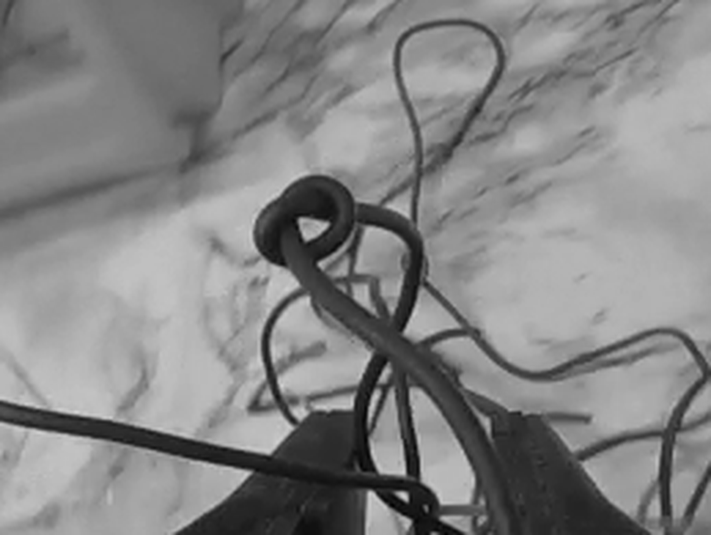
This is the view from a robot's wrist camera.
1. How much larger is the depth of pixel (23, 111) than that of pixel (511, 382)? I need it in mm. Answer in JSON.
{"estimate_mm": 58}
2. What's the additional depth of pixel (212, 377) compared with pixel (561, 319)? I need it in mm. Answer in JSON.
{"estimate_mm": 61}
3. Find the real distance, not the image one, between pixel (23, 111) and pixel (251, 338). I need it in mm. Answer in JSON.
{"estimate_mm": 89}
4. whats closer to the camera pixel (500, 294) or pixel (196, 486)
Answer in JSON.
{"estimate": "pixel (500, 294)"}
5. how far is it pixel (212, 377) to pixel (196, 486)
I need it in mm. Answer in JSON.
{"estimate_mm": 31}
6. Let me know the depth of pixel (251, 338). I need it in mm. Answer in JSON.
{"estimate_mm": 301}
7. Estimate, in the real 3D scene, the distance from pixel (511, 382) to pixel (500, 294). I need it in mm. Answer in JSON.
{"estimate_mm": 22}
